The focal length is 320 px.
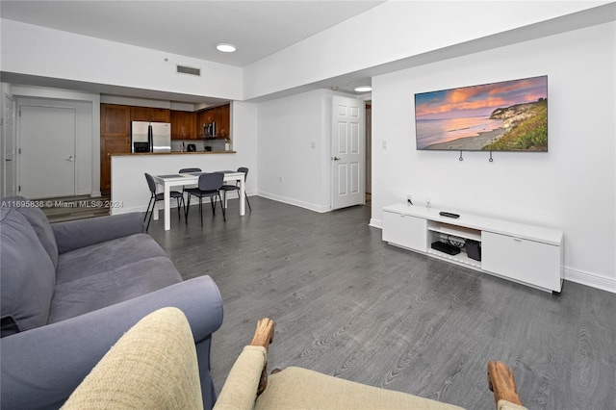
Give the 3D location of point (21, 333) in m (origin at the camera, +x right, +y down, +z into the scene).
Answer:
(-0.89, 0.40, 0.99)

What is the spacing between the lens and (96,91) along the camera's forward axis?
20.9 ft

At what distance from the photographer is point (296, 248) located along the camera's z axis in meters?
3.86

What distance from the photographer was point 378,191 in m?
4.74

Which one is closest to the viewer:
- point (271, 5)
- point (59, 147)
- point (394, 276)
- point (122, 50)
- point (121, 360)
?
point (121, 360)

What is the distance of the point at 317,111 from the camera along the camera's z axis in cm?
591

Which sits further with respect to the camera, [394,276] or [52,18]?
[52,18]

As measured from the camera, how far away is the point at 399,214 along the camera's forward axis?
12.6 ft

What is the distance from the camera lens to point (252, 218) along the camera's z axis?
5.40 m

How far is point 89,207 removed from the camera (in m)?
6.24

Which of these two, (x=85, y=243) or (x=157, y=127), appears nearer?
(x=85, y=243)

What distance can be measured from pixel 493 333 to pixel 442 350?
0.45 m

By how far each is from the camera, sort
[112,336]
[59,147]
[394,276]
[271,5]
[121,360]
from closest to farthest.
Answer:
[121,360], [112,336], [394,276], [271,5], [59,147]

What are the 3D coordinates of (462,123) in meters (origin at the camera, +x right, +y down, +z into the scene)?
(1.75, -0.92, 3.60)

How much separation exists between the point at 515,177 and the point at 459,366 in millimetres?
2344

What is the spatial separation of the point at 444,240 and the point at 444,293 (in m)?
1.25

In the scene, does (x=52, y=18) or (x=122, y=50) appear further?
(x=122, y=50)

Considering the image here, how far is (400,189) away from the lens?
4.46m

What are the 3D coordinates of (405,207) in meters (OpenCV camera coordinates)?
(1.25, 0.03, 4.07)

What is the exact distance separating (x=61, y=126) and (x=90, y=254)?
6689 millimetres

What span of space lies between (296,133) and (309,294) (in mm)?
4347

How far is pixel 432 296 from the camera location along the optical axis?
263 cm

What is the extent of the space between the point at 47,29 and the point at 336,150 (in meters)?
4.86
